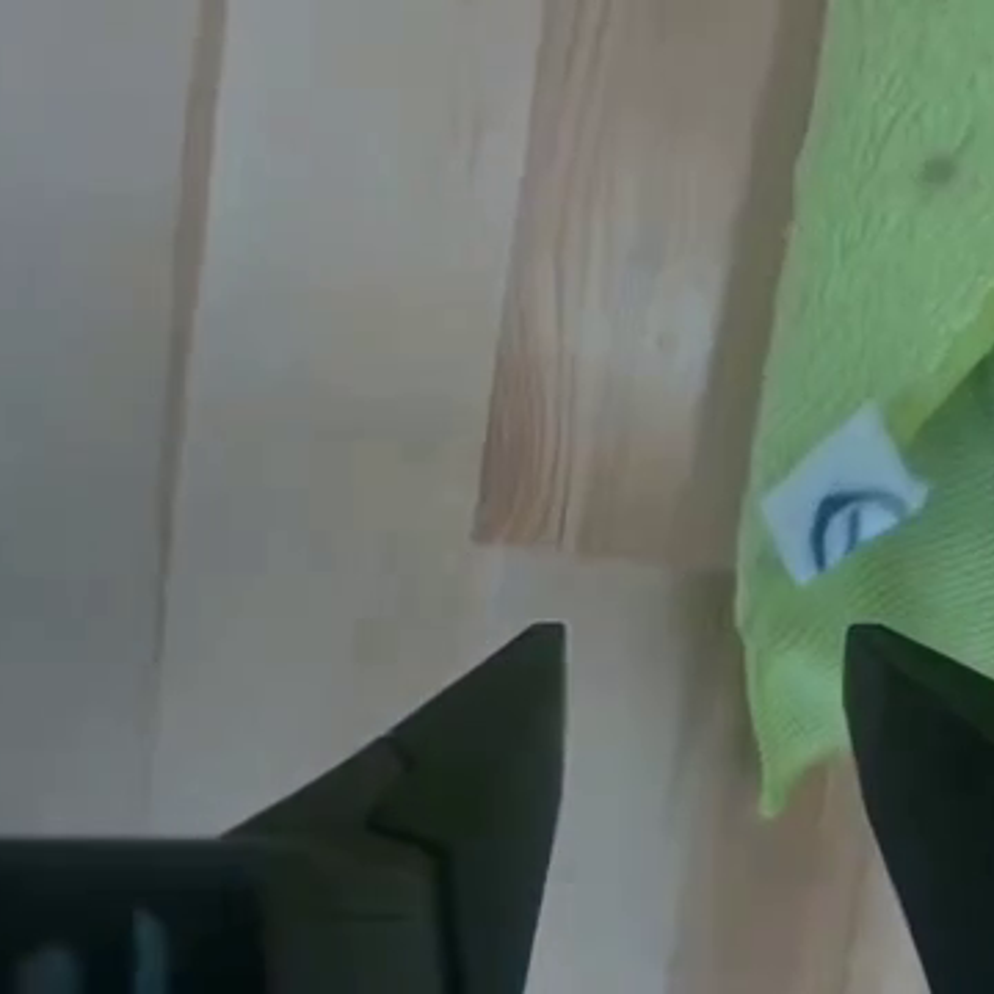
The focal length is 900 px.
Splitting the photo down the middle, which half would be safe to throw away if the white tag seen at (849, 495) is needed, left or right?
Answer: left
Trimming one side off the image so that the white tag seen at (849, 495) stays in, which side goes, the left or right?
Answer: left
